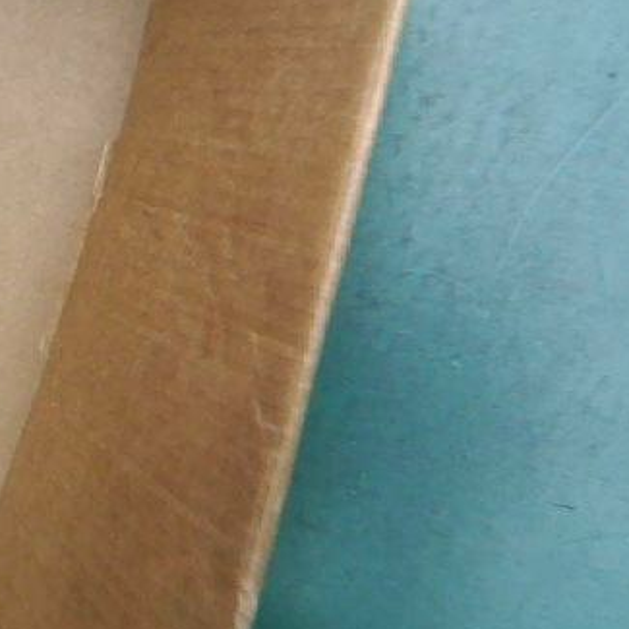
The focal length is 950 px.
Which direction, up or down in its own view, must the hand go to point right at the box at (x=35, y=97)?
up
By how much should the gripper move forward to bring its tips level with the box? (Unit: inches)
6.8
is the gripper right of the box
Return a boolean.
True
